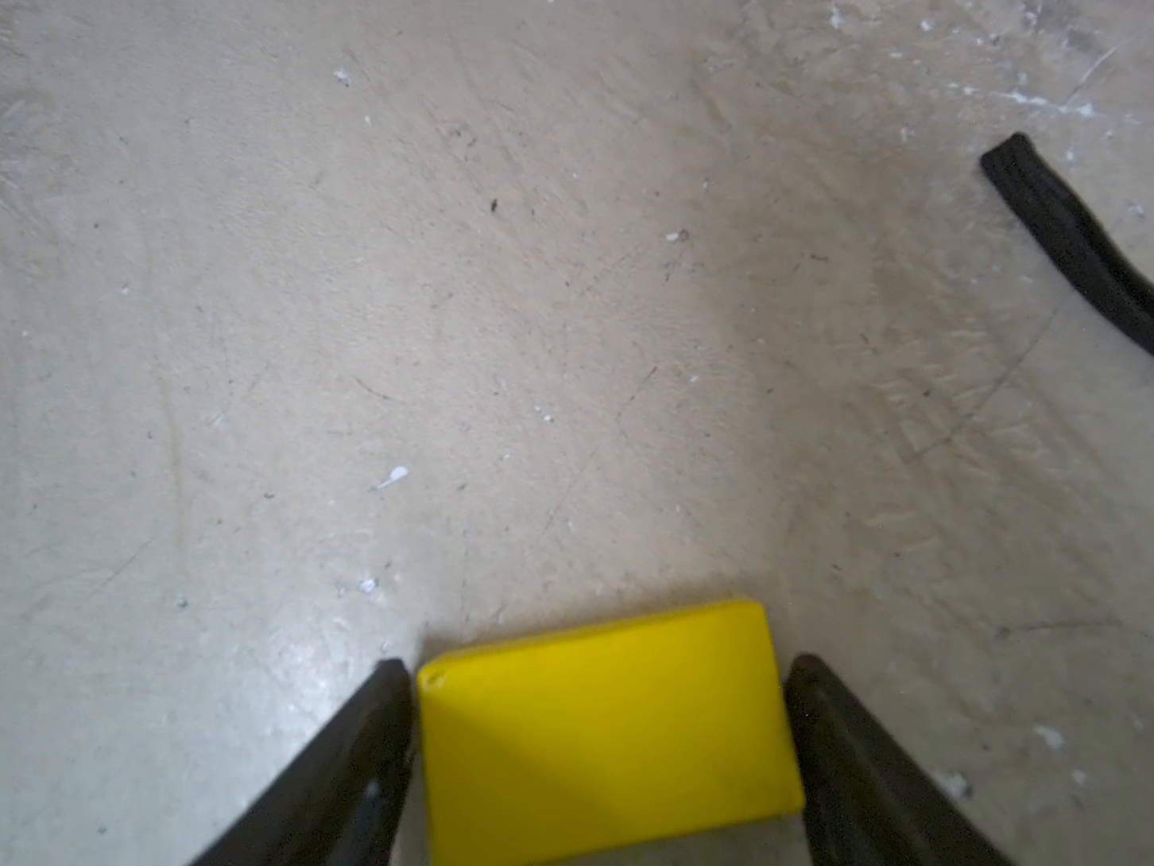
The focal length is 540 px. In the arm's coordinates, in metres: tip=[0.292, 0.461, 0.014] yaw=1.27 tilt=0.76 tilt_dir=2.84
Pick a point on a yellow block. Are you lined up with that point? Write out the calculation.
Yellow block: pixel (603, 738)
Where the gripper would land if lowered vertically: (590, 693)
Error right in the picture ≈ 0.002 m
Error up in the picture ≈ -0.004 m
Picture right, in the arm's axes = (cos(yaw), sin(yaw)) = (cos(1.27), sin(1.27)) = (0.296, 0.955)
Picture up, in the arm's axes = (-sin(yaw), cos(yaw)) = (-0.955, 0.296)
Move = error right · picture right + error up · picture up = 0.002 · (0.296, 0.955) + (-0.004) · (-0.955, 0.296) = (0.004, 0.001) m
Goal = tip + move = (0.292, 0.461) + (0.004, 0.001) = (0.296, 0.462) m
Length of the move = √(0.004² + 0.001²) = 0.004 m
Lined up (within 0.02 m)? 0.004 < 0.02, so yes
